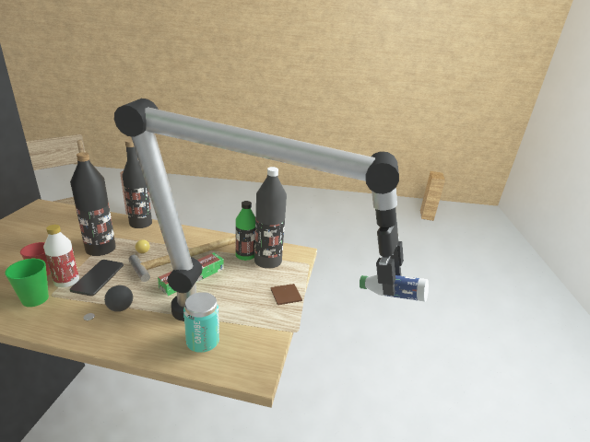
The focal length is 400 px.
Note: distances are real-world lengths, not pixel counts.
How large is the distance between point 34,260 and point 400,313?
79.64 inches

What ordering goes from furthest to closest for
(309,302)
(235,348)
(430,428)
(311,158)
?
(309,302) > (430,428) > (235,348) > (311,158)

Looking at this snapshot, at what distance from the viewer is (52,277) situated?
1.075m

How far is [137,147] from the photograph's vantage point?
2.643ft

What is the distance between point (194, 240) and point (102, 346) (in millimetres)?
482

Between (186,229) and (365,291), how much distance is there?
1.571 m

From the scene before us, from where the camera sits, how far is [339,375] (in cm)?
202.3

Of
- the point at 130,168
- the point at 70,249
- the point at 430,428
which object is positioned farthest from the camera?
the point at 430,428

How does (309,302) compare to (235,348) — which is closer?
(235,348)

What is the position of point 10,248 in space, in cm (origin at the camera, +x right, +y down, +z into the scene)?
(-87.0, 8.3, 121.2)

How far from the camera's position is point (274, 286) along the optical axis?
1.137m

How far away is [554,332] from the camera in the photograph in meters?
2.421

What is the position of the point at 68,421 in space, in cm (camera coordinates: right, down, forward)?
(-97.3, 86.2, 170.4)

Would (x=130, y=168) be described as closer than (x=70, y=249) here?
No

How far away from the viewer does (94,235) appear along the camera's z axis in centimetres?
117.5

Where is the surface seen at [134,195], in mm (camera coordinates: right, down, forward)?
(-530, -83, 1305)

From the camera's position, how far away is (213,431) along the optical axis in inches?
67.46

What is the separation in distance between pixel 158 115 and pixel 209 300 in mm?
410

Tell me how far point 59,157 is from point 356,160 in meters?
2.219

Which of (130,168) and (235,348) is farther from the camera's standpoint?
(130,168)

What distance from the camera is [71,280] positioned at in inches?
42.45

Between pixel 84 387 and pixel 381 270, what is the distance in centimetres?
169.9

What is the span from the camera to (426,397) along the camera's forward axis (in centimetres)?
194.7
